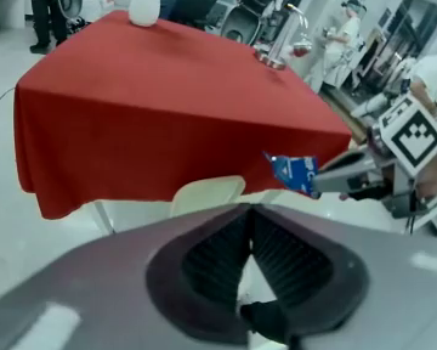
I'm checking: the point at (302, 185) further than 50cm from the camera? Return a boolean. False
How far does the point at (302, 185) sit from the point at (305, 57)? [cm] Approximately 311.3cm.
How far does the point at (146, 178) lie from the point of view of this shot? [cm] Approximately 39.9cm.
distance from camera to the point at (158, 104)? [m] Approximately 0.277m.
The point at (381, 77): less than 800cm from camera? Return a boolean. True
